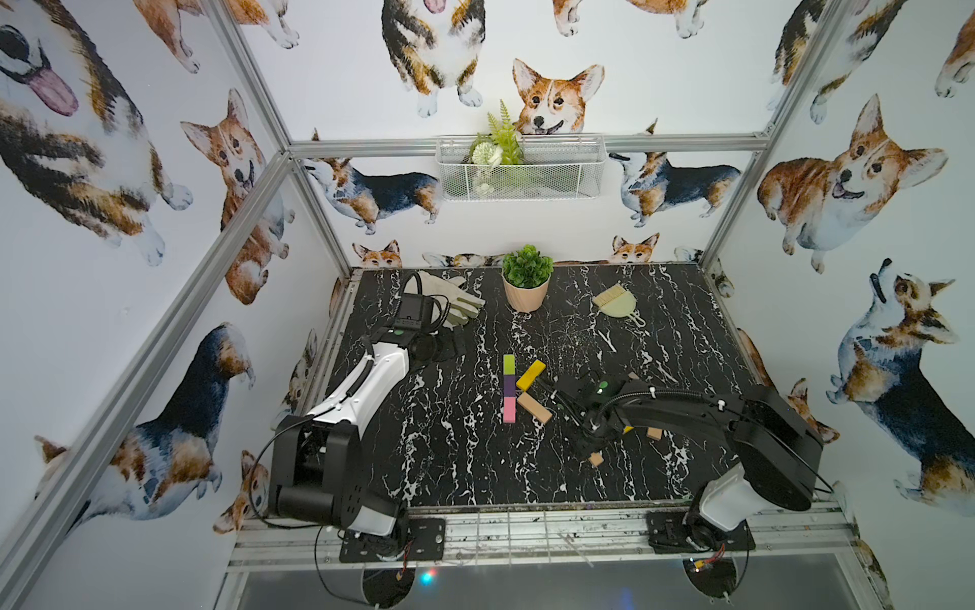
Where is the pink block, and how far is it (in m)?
(509, 403), 0.933 m
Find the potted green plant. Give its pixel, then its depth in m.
(526, 273), 1.036 m
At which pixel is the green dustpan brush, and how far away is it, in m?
(619, 302), 1.145 m
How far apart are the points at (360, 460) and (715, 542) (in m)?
0.612
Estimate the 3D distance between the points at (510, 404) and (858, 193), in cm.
84.7
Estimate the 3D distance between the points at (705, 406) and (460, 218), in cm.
85.1
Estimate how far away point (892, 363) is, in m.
0.679
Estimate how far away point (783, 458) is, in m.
0.448
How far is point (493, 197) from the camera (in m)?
0.931
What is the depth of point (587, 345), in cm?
105.2
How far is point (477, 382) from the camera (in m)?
0.981
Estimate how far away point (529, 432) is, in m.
0.893
